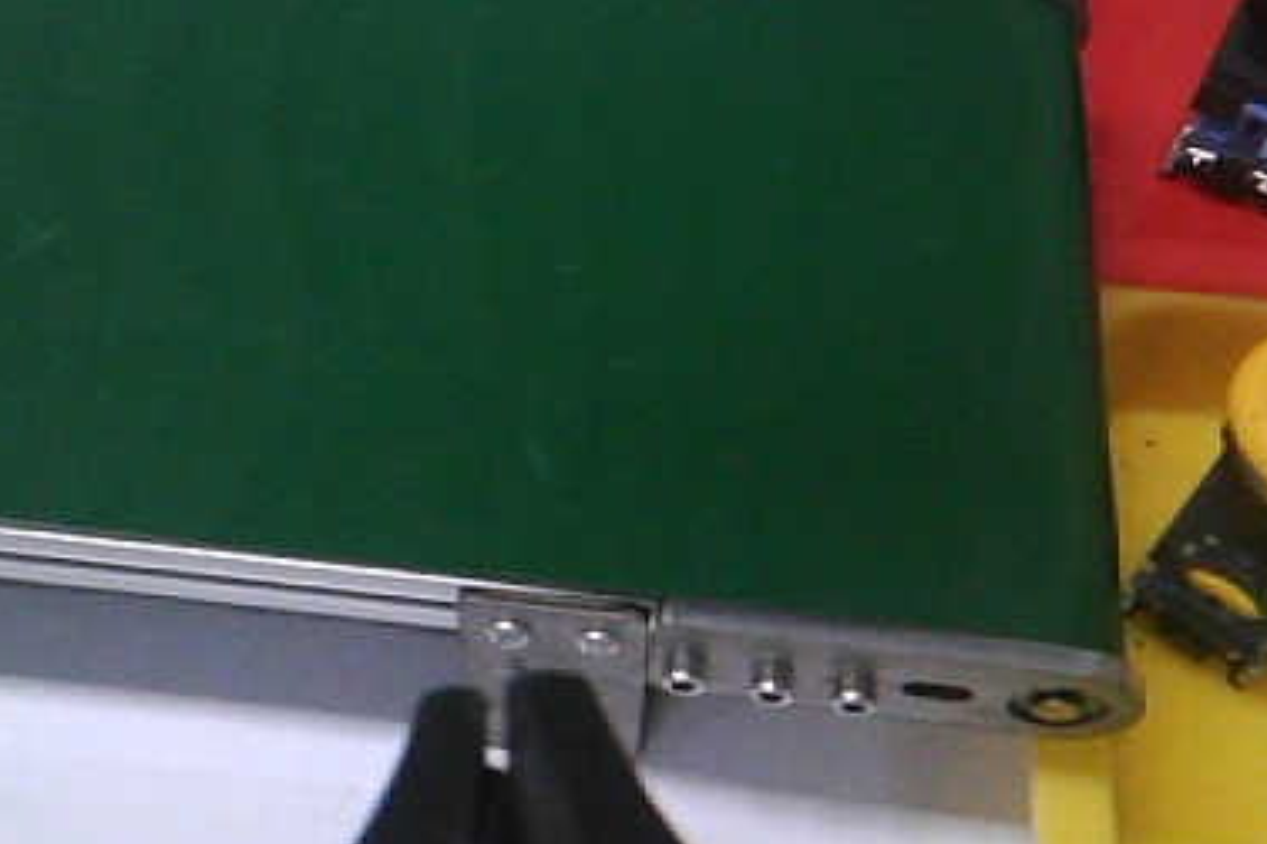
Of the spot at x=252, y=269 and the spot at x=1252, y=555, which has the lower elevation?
The spot at x=1252, y=555.

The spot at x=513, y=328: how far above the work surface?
About 72 millimeters.

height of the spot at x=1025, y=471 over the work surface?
About 72 millimeters.

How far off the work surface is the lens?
About 329 millimeters.

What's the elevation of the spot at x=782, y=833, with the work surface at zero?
About 0 millimeters.

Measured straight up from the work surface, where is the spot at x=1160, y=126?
About 0 millimeters.

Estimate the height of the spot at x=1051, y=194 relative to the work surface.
About 71 millimeters.

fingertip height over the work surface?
About 213 millimeters.

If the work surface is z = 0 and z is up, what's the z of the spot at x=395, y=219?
About 72 millimeters.

